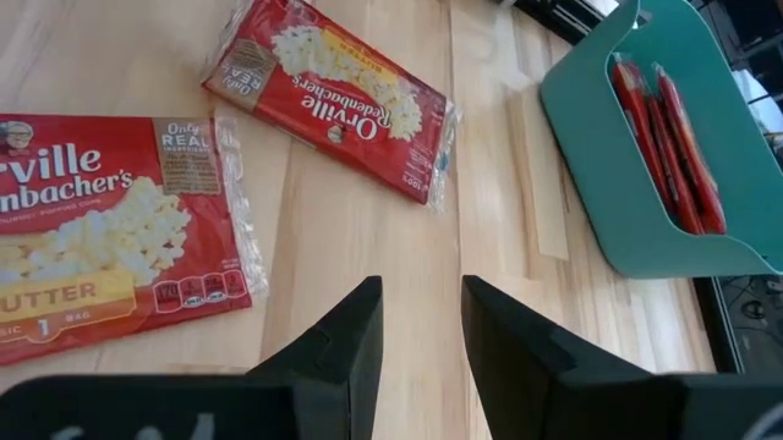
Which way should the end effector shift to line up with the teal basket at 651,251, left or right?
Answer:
Right.
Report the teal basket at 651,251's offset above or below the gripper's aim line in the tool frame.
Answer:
The up/down offset of the teal basket at 651,251 from the tool axis, in the gripper's frame, is 9.3 centimeters down.
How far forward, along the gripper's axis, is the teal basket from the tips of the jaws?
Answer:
Around 22.9 centimeters forward.
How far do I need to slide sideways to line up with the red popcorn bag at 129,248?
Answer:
That's 12.6 centimeters left.
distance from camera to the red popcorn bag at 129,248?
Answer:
The camera is 17.5 centimeters from the red popcorn bag at 129,248.
